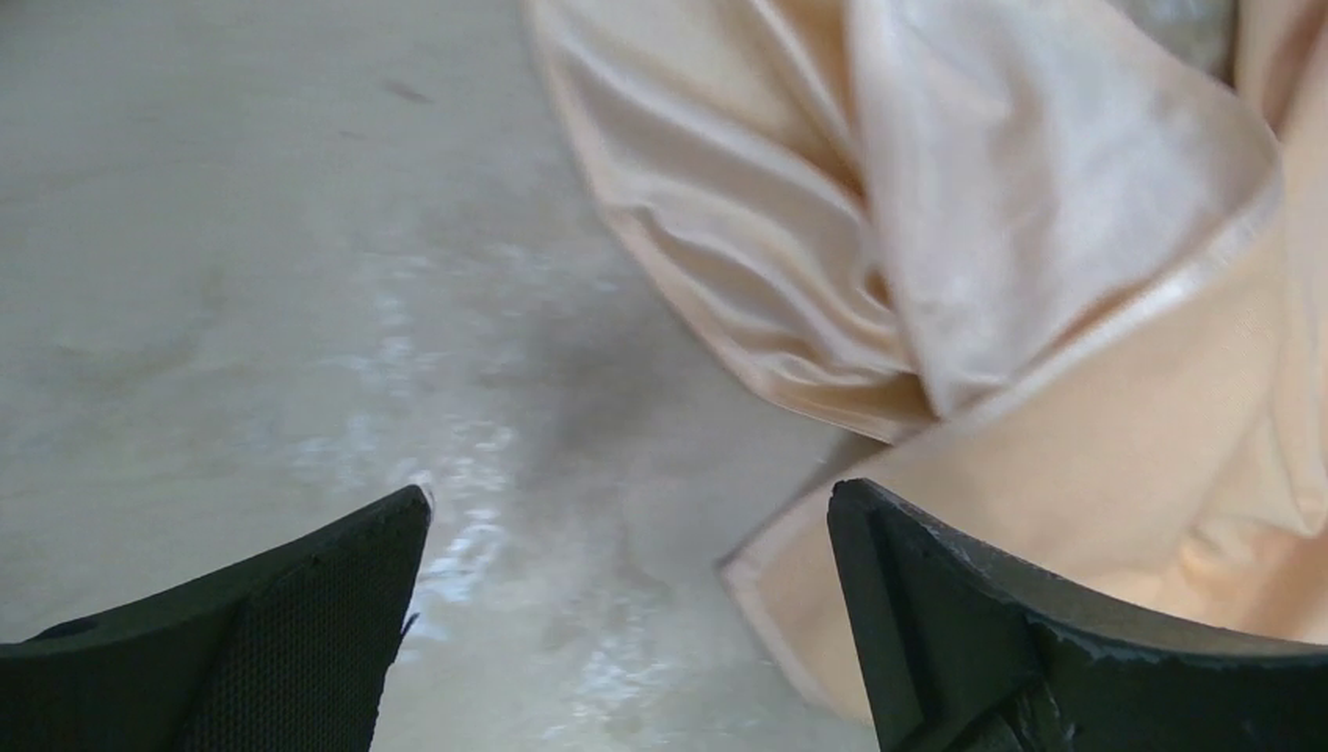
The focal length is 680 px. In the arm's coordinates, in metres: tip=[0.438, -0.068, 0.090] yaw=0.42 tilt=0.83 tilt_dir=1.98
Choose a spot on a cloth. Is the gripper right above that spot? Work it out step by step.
Cloth: at (965, 204)
Where the gripper would land: (646, 457)
Offset right in the picture ≈ 0.095 m
Offset up in the picture ≈ 0.078 m
Picture right, in the arm's axes = (cos(yaw), sin(yaw)) = (cos(0.42), sin(0.42)) = (0.913, 0.408)
Picture up, in the arm's axes = (-sin(yaw), cos(yaw)) = (-0.408, 0.913)
Move = offset right × picture right + offset up × picture up = 0.095 × (0.913, 0.408) + 0.078 × (-0.408, 0.913) = (0.055, 0.110) m
Goal = tip + move = (0.438, -0.068) + (0.055, 0.110) = (0.493, 0.042) m
Length of the move = √(0.055² + 0.110²) = 0.123 m
Lined up (within 0.02 m)? 0.123 ≥ 0.02, so no
